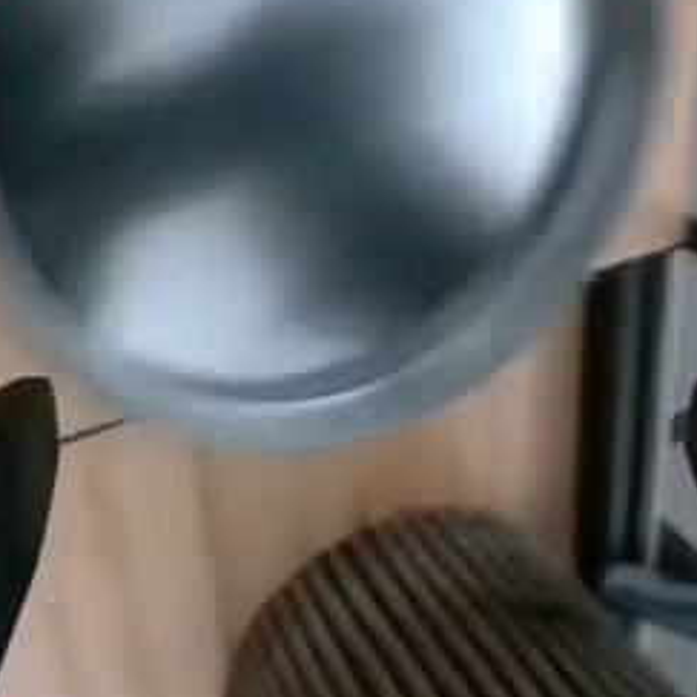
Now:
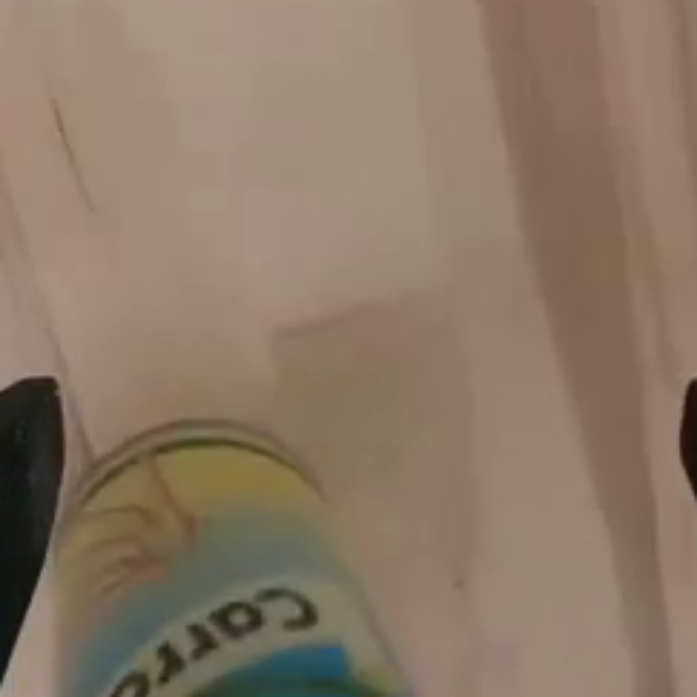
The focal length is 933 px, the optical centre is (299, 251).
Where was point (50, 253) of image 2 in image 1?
out of view
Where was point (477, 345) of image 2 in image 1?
out of view
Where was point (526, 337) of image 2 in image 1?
out of view
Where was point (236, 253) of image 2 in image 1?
out of view
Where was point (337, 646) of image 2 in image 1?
out of view
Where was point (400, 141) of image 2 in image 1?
out of view
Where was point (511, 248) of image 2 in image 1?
out of view
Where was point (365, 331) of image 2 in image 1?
out of view
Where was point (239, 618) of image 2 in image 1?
out of view
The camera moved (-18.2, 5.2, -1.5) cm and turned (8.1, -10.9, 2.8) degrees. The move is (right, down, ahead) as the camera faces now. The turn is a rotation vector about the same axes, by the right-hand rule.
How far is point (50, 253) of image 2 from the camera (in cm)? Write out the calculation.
In image 1: out of view, so can't triangulate
Depth by eye ~ 20.3 cm
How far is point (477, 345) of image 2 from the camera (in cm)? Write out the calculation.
In image 1: out of view, so can't triangulate
Depth by eye ~ 23.1 cm
